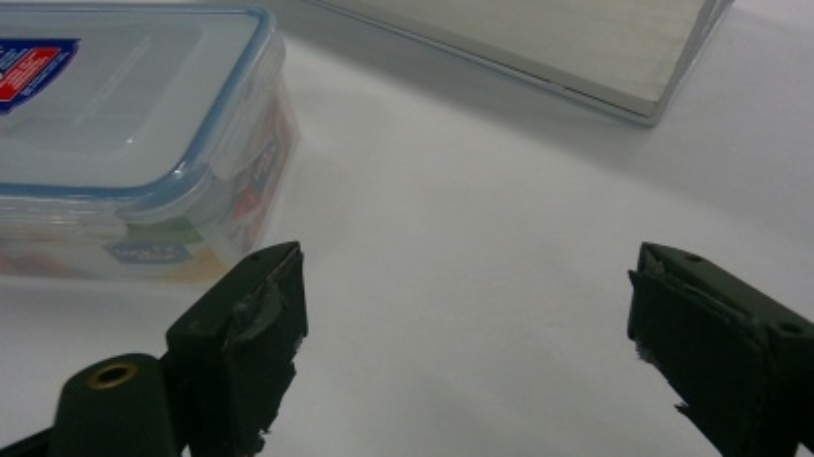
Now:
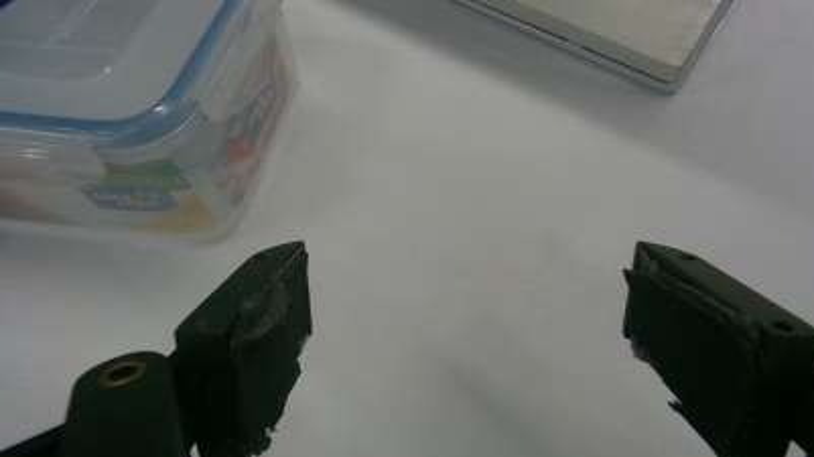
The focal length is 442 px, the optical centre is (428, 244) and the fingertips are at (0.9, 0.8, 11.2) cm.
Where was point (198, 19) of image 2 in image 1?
[208, 90]
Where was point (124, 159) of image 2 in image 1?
[144, 219]
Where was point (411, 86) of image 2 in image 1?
[404, 132]
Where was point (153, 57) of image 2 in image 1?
[169, 127]
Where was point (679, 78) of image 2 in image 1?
[656, 111]
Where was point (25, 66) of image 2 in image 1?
[59, 142]
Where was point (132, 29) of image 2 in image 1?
[152, 103]
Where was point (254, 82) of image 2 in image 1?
[258, 140]
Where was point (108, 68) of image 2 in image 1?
[130, 139]
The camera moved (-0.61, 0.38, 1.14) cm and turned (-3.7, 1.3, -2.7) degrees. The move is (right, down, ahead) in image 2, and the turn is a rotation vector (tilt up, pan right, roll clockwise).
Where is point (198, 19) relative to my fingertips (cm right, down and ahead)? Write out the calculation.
Match in image 1: (208, 90)
Lens distortion: small
With the camera's turn undone = (208, 90) rotated by (3.7, -1.3, 2.7) degrees = (198, 44)
Parallax in y = 44 - 19 = 25 px
Pixels from centre = 44 - 244 = -200 px
Depth = (focal length · move down - pixels from centre · move ahead) / parallax = (442 · 0.38 - (-200) · 1.14) / 25 = (167.96 - (-228)) / 25 = 395.96 / 25 = 15.8 cm
Right of the camera = (x - centre x) · depth / focal length = (198 - 428) · 15.8 / 442 = -8.2 cm
Down from the camera = (y - centre y) · depth / focal length = (19 - 244) · 15.8 / 442 = -8.0 cm
Offset = (right, down, depth) - fingertips = (-8.2, -8.0, 15.8) - (0.9, 0.8, 11.2) = (-9.1, -8.8, 4.6) cm
If I closed now, would that point be between the fingertips? no
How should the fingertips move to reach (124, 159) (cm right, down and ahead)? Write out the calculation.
Match in image 1: (144, 219)
Lens distortion: small
With the camera's turn undone = (144, 219) rotated by (3.7, -1.3, 2.7) degrees = (130, 176)
Parallax in y = 176 - 159 = 17 px
Pixels from centre = 176 - 244 = -68 px
Depth = (focal length · move down - pixels from centre · move ahead) / parallax = (442 · 0.38 - (-68) · 1.14) / 17 = (167.96 - (-77.52)) / 17 = 245.48 / 17 = 14.4 cm
Right of the camera = (x - centre x) · depth / focal length = (124 - 428) · 14.4 / 442 = -9.9 cm
Down from the camera = (y - centre y) · depth / focal length = (159 - 244) · 14.4 / 442 = -2.8 cm
Offset = (right, down, depth) - fingertips = (-9.9, -2.8, 14.4) - (0.9, 0.8, 11.2) = (-10.8, -3.6, 3.2) cm
If I closed now, would that point be between the fingertips? no
